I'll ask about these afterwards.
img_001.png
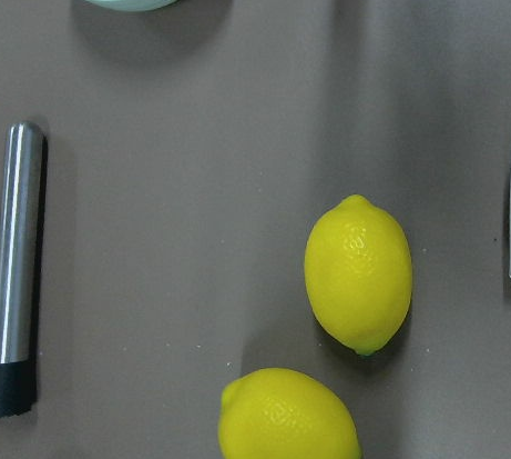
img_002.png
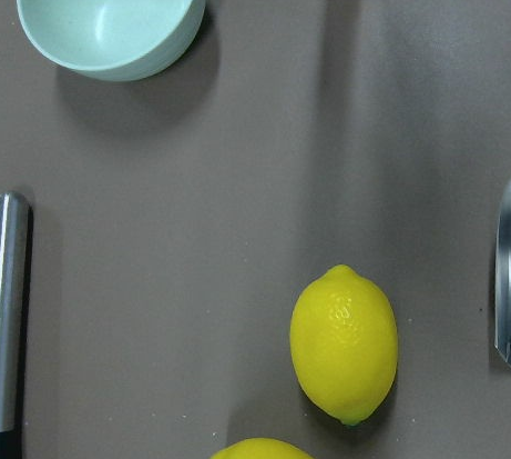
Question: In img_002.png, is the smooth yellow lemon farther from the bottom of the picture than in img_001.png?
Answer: no

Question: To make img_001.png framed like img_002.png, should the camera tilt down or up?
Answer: up

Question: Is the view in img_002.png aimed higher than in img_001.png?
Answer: yes

